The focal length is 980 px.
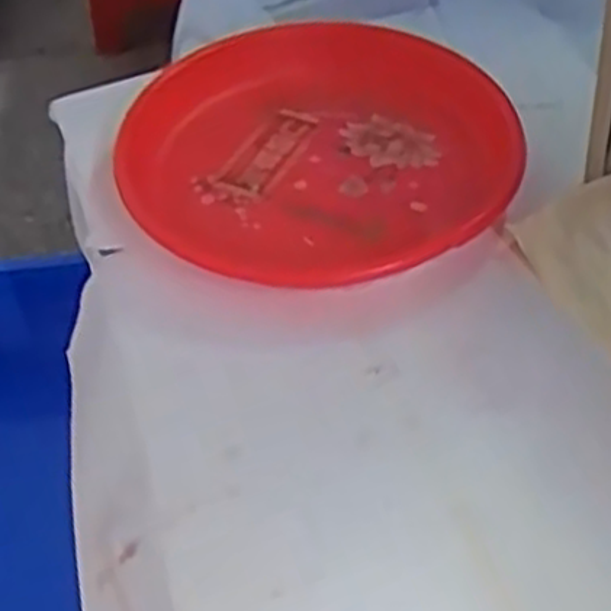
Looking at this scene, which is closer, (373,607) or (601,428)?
(373,607)

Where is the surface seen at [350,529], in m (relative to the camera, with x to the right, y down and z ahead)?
(0.020, 0.096, 0.425)

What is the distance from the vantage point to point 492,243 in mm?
538

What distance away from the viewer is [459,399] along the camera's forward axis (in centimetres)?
47.8

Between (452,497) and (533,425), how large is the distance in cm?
5.8

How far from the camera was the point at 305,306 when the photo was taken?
52.2 centimetres

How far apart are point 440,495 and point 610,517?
0.076 m

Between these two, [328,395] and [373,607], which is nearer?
[373,607]

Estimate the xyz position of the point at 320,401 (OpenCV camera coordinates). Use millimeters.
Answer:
(7, 46, 472)

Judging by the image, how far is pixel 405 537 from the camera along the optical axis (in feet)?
1.388

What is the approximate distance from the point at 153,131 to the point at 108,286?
10.1cm

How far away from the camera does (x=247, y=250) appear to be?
1.782 feet

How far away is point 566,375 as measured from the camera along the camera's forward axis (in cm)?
48.2

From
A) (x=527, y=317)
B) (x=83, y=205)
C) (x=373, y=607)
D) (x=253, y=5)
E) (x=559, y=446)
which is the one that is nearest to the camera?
(x=373, y=607)

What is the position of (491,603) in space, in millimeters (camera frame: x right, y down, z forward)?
(77, 122, 402)

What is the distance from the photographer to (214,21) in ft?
2.544

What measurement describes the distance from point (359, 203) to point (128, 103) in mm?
165

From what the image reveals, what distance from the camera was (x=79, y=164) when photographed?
0.616m

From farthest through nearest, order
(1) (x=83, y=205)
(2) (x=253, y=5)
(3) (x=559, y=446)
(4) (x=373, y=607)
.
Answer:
(2) (x=253, y=5) > (1) (x=83, y=205) > (3) (x=559, y=446) > (4) (x=373, y=607)

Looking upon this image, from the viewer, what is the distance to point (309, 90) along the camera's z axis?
645 millimetres

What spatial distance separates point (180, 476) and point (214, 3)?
1.428ft

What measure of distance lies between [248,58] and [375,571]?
0.368 meters

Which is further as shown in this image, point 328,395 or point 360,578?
point 328,395
